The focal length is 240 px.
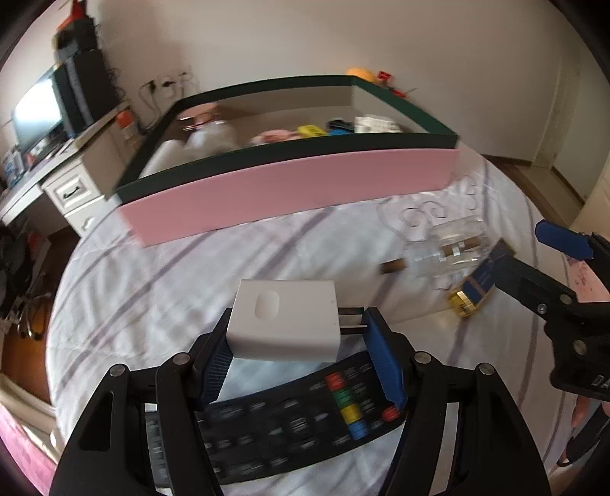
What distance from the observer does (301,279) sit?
140mm

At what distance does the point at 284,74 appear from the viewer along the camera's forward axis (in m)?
0.927

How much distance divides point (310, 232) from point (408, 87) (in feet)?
4.806

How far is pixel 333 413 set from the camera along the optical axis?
0.084m

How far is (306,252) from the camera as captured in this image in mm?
152

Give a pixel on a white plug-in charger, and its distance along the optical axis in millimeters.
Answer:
[284, 322], 96 millimeters

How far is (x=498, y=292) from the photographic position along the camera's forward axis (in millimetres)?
121

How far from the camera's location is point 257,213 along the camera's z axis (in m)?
0.168

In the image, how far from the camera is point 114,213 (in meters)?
0.191

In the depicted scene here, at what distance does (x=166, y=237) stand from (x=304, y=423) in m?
0.157

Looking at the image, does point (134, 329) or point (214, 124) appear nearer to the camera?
point (134, 329)

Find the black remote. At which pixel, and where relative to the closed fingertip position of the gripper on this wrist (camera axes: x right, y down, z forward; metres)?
(297, 424), offset (0.000, 0.040, -0.049)

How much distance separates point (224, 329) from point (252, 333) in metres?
0.013

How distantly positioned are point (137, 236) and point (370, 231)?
0.177 m

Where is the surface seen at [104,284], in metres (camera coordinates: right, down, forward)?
(-0.154, 0.027, 0.137)

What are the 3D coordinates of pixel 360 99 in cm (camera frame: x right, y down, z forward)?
(9.1, -22.6, 28.9)

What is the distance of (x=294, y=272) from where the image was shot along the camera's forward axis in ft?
0.469

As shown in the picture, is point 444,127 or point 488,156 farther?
point 488,156

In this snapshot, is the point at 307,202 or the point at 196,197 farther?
the point at 307,202
